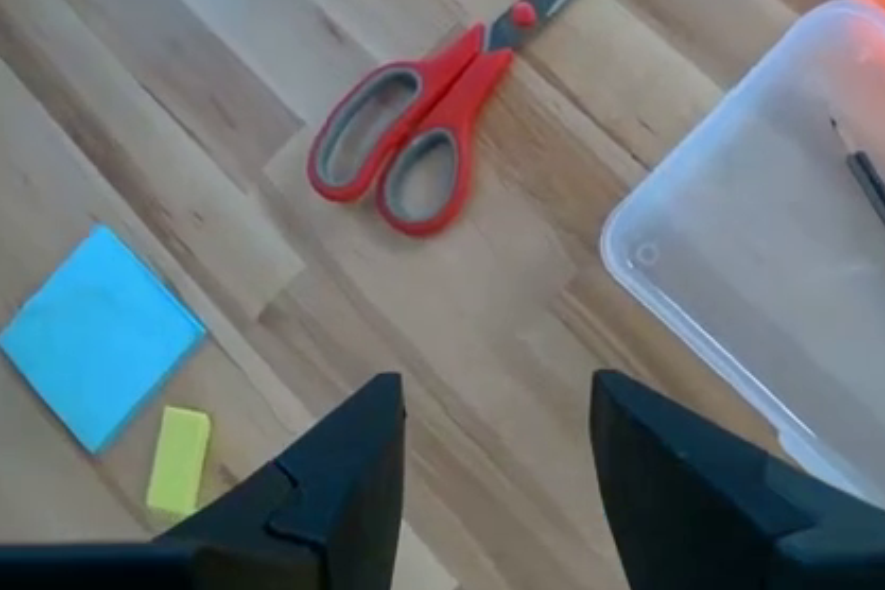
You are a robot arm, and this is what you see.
tcp to the yellow block @ (185, 427) along the approach axis, how far
a: 11.4 centimetres b: 7.8 centimetres c: 24.5 centimetres d: 16.7 centimetres
Answer: d: 16.7 centimetres
Work out how far left or right the yellow block @ (185, 427) is from the claw.
a: 12.6 centimetres to the right b: 12.6 centimetres to the left
Answer: b: 12.6 centimetres to the left
